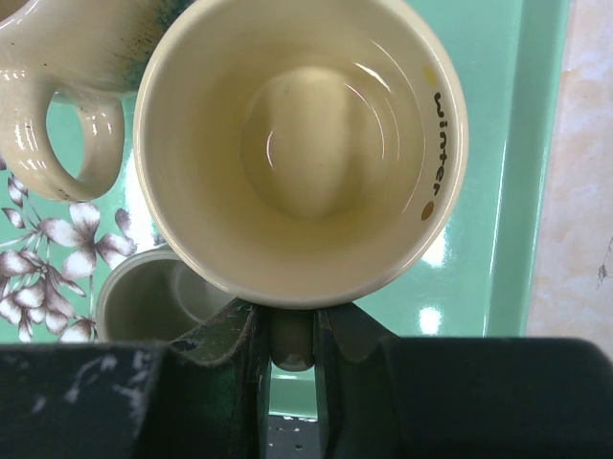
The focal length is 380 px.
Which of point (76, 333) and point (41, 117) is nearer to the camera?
point (41, 117)

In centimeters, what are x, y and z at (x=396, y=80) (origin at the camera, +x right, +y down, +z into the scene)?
(2.6, -4.4, 10.9)

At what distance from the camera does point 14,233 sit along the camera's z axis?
209 millimetres

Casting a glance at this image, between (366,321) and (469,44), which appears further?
(469,44)

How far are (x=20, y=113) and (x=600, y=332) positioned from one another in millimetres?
265

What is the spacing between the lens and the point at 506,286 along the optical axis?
0.593ft

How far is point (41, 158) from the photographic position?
0.120 metres

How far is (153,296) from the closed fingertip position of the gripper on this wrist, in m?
0.077

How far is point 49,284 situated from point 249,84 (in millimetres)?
174

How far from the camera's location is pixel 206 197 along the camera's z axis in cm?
12.1

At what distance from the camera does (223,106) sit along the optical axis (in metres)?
0.125

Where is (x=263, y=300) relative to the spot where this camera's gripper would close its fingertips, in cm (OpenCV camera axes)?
(-0.8, -0.2, -4.6)

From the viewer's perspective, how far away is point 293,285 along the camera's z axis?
4.21 inches

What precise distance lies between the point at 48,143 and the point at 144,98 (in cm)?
4.9

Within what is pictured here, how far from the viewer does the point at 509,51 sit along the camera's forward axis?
0.166 m

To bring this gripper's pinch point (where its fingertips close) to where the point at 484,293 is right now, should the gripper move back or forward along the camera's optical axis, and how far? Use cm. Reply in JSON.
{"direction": "forward", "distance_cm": 3.9}

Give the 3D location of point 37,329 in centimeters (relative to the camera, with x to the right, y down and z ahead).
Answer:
(-15.9, 5.7, 22.0)

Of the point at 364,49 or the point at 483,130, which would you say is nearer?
the point at 364,49

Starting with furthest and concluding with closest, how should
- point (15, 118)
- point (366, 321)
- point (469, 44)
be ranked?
1. point (469, 44)
2. point (15, 118)
3. point (366, 321)

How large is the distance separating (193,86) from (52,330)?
18.9 centimetres

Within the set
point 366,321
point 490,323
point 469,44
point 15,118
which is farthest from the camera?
point 490,323

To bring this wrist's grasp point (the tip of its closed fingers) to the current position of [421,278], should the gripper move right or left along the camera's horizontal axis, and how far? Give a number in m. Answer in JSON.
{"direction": "right", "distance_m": 0.062}

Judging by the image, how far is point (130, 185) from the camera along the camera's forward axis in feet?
0.641

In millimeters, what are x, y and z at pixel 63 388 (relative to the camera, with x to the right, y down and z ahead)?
(-21, 14, 33)

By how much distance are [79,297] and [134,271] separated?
2.94 inches

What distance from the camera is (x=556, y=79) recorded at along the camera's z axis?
15.4cm

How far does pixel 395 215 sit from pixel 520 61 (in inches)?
4.42
